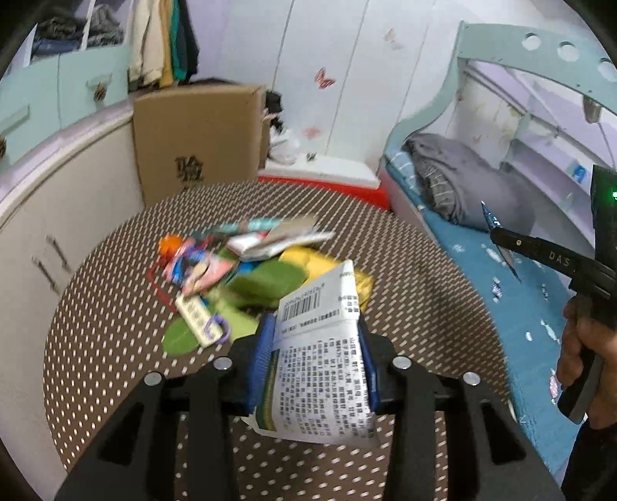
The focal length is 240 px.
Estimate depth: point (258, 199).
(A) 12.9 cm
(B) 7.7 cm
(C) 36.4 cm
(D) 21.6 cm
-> C
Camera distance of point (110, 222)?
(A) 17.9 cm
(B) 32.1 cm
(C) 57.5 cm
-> C
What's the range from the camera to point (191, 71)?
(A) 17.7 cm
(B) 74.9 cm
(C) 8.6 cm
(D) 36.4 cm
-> B
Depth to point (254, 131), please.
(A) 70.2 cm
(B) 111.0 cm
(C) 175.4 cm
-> A
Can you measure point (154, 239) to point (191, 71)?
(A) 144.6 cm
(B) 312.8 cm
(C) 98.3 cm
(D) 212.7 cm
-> C
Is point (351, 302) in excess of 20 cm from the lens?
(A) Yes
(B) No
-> B
